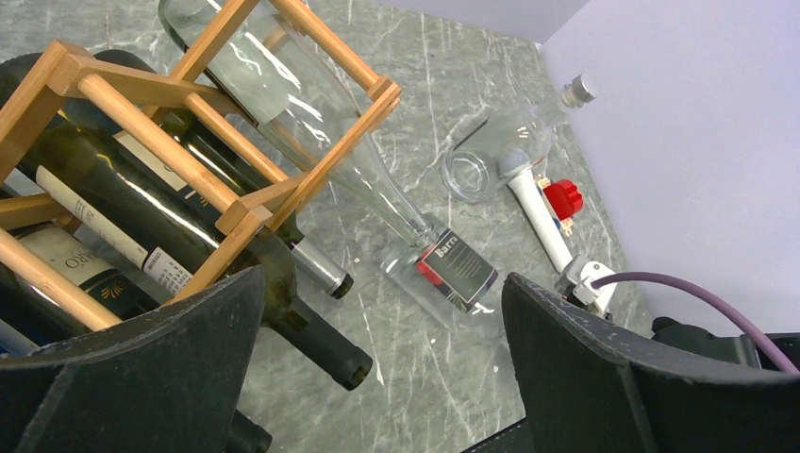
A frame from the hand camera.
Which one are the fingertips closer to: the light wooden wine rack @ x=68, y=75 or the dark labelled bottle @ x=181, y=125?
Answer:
light wooden wine rack
